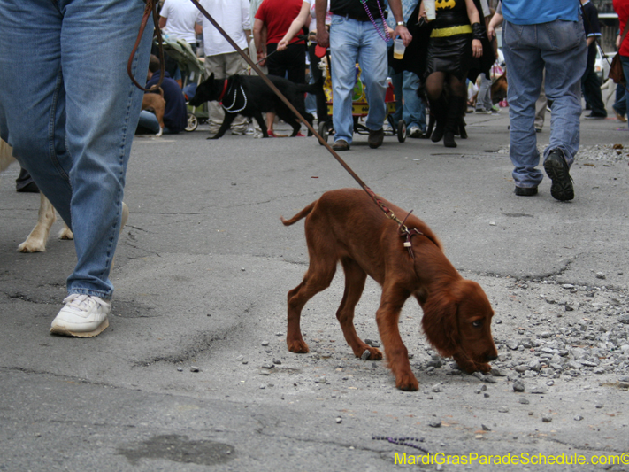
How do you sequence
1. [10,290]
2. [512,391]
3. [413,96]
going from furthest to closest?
[413,96]
[10,290]
[512,391]

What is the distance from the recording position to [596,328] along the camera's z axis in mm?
3188

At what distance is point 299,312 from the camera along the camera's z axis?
3034mm

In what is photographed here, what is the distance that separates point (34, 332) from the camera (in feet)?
9.69

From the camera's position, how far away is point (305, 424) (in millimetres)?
2204

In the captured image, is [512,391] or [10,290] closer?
[512,391]

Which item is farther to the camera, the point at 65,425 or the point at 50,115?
the point at 50,115

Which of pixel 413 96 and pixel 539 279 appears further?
pixel 413 96

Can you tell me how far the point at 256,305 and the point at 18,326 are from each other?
1.09m

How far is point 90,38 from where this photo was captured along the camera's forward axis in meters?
2.86

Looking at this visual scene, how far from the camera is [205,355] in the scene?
2.89m

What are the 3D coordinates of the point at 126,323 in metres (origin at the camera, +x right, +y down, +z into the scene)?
(-0.82, 0.38, 3.14)

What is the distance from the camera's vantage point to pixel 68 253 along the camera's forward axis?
4332 millimetres

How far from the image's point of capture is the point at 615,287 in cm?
373

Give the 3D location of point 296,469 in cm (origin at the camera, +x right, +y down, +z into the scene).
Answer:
(-5, 62, 191)

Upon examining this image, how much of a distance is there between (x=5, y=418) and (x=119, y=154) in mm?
1229

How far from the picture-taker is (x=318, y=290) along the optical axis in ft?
9.78

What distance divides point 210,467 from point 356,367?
3.51 ft

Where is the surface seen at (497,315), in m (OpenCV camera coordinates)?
(0.86, 0.38, 3.36)

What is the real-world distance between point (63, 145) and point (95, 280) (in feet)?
1.96

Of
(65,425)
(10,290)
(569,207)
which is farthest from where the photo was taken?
(569,207)

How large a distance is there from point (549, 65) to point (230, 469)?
4644 millimetres

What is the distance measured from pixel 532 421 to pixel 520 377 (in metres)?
0.44
